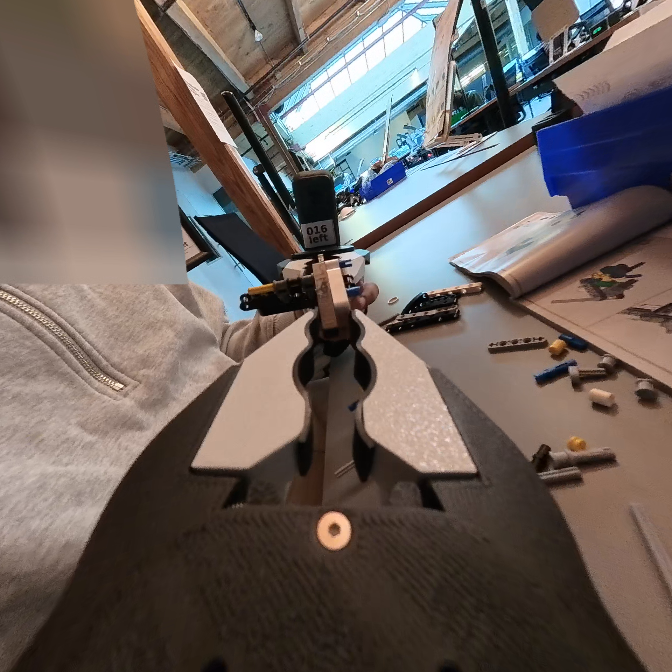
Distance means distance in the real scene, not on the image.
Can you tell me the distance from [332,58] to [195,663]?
22.370 feet

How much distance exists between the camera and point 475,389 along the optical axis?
0.202m

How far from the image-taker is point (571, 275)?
23.6cm

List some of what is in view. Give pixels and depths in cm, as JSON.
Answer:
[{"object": "light grey beam", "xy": [329, 294], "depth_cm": 15.1}]

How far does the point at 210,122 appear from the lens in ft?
5.396

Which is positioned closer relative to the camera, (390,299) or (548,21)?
(390,299)

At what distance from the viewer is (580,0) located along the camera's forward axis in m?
4.313

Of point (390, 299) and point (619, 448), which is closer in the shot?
point (619, 448)

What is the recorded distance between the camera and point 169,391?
26.1 cm

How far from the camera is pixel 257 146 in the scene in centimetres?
74.7

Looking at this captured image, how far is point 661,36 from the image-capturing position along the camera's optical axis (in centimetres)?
16.2

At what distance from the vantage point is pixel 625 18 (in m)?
1.466

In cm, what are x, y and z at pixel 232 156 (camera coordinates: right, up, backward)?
(-62.6, 108.9, -171.1)

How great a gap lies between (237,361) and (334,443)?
218mm

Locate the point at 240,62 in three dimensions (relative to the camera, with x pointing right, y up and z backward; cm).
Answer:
(-148.6, 426.6, -439.1)

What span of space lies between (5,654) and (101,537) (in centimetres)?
16.7

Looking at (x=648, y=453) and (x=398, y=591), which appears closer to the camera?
(x=398, y=591)

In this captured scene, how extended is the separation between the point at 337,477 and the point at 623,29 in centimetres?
40.9
